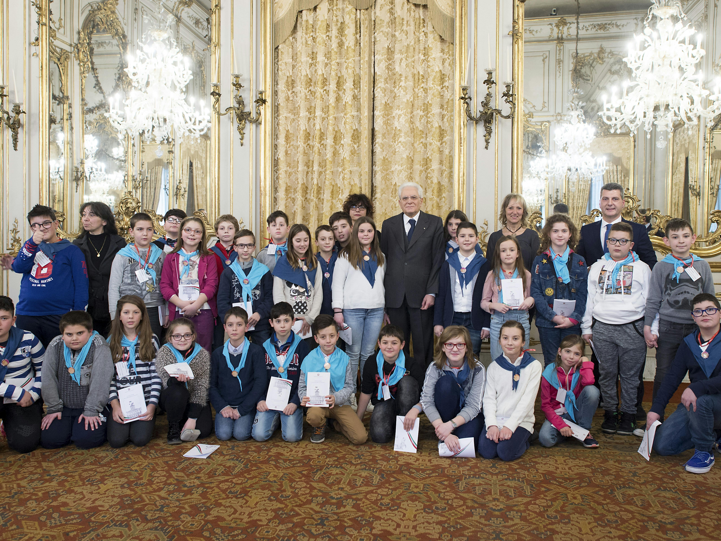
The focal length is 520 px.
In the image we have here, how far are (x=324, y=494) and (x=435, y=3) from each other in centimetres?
460

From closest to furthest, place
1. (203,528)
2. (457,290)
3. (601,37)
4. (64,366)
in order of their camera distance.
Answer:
(203,528) < (64,366) < (457,290) < (601,37)

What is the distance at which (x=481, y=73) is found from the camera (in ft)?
16.2

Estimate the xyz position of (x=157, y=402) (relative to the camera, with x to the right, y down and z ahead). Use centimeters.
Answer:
(-125, 81, 316)

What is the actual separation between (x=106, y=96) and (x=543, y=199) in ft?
15.4

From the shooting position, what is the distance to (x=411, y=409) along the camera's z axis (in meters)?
3.15

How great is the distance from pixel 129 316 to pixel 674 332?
133 inches

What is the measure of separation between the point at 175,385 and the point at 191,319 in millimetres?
614

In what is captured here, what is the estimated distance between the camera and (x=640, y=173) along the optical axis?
479 centimetres

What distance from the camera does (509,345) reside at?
301 cm

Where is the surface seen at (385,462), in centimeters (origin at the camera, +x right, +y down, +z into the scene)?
(14, 104, 280)

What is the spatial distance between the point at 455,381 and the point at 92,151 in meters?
4.72

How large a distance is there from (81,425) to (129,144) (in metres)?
3.50

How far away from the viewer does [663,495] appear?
2.39 m

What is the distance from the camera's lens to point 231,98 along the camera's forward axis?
5290 mm

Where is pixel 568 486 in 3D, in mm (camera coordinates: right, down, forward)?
(996, 1034, 2491)

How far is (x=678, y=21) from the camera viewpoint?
4.82 meters

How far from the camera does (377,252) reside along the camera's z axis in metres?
3.76

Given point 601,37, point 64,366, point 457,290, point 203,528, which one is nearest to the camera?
point 203,528

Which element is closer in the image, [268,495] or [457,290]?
[268,495]

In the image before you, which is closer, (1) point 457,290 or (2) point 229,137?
(1) point 457,290

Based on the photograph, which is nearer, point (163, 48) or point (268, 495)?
point (268, 495)

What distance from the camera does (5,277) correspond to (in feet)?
18.7
